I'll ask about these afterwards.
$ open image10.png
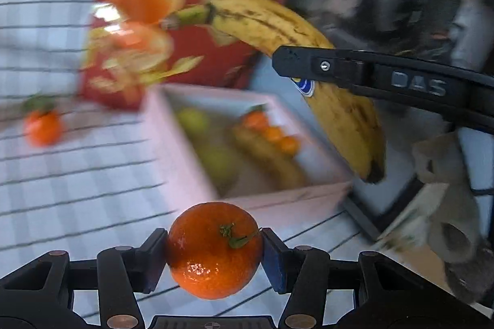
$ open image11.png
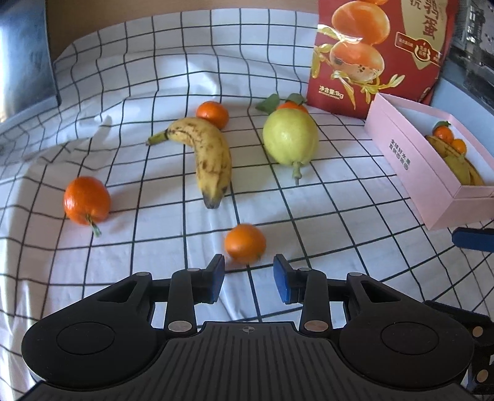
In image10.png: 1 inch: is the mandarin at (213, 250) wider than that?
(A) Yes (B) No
A
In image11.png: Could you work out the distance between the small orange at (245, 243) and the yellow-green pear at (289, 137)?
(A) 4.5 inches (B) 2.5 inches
A
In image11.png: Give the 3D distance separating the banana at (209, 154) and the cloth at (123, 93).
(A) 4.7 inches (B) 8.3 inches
B
